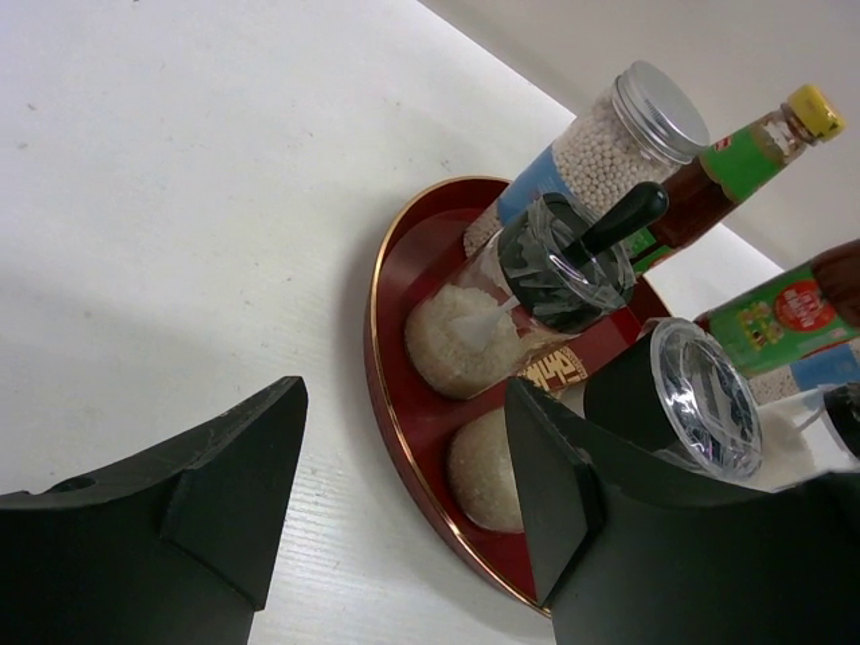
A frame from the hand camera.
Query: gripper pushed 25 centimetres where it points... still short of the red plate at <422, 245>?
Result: No.
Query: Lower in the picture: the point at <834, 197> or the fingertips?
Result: The fingertips.
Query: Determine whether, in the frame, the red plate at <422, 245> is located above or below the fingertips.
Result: Above.
